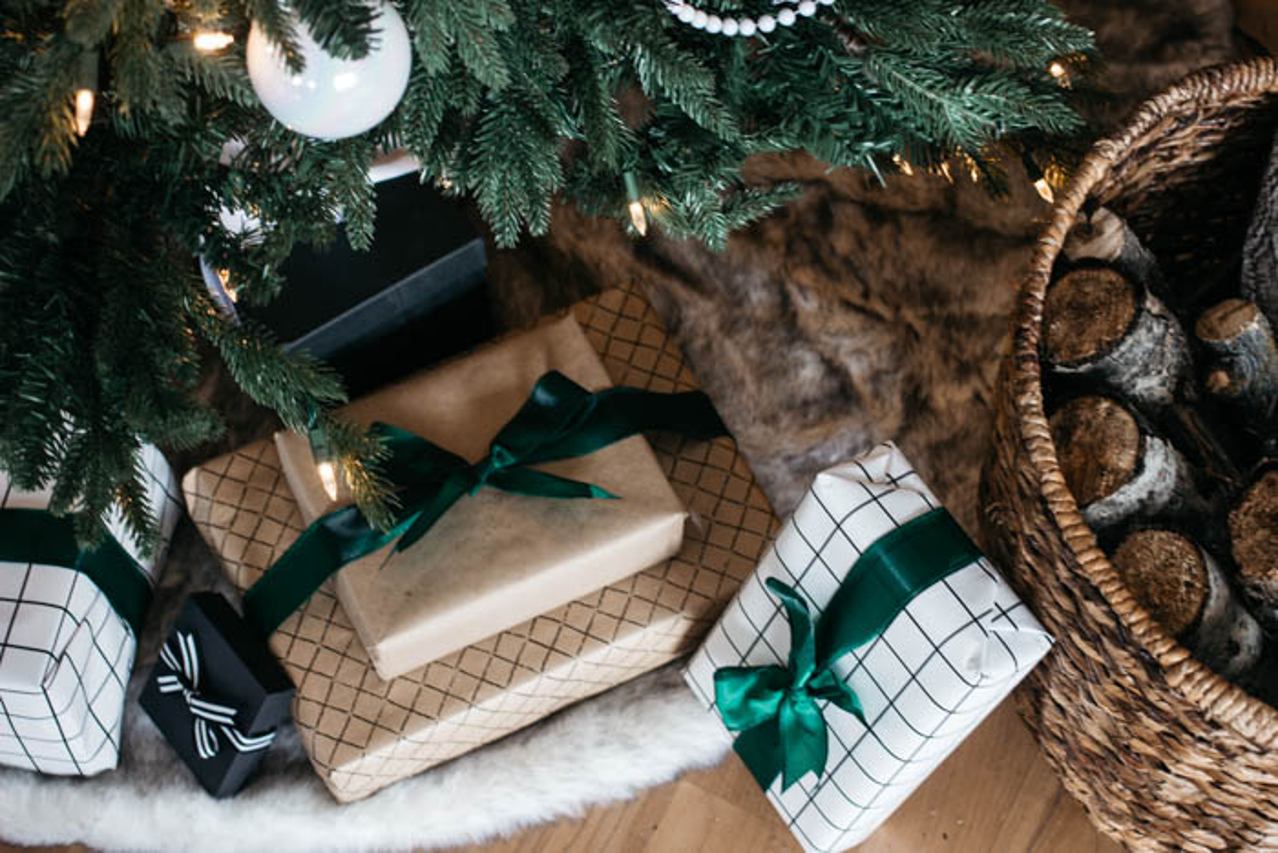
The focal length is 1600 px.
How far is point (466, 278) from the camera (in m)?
1.16
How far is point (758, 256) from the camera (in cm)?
124.1
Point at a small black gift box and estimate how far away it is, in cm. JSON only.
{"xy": [216, 695], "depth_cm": 107.1}
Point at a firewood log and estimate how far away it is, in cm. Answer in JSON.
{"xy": [1189, 598], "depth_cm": 93.0}
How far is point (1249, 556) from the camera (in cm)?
95.1
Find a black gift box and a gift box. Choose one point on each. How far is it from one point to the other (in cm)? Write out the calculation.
Black gift box: pixel (386, 291), depth ≈ 111.8 cm
Gift box: pixel (523, 654), depth ≈ 107.2 cm
Gap in the image plane ≈ 26.6 cm
Depth gap = 111.8 - 107.2 = 4.6 cm
Distance = √(gap in the image plane² + depth gap²) = √(26.6² + 4.6²) = 27.0 cm
